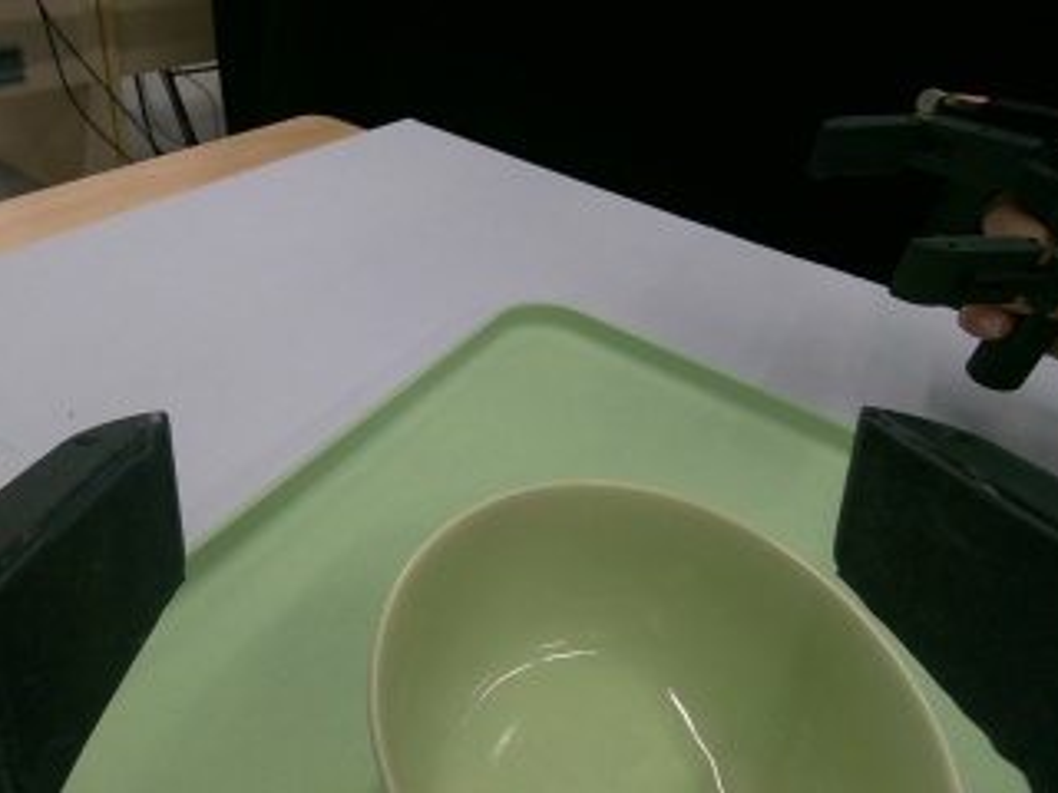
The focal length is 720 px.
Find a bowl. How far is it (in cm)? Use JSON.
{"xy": [619, 652], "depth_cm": 21.4}
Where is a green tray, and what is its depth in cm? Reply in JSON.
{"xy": [557, 401], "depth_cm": 33.1}
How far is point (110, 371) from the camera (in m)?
0.310
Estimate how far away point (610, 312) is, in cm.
39.9
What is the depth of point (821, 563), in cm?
27.0
